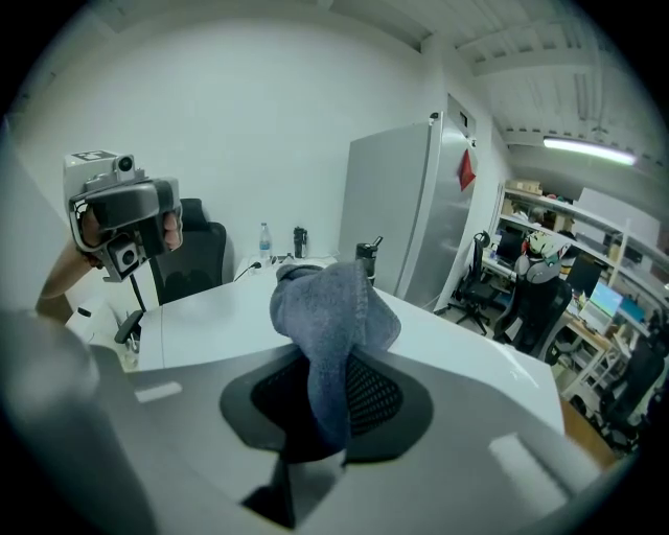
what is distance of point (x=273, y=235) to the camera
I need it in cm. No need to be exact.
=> 96 cm
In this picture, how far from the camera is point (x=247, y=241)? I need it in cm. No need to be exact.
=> 92 cm
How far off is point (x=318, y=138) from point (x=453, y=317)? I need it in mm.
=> 2372 mm
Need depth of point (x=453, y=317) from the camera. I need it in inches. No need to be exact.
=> 67 in
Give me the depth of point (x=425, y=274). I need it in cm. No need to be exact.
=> 65 cm
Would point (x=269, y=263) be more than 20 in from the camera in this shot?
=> Yes
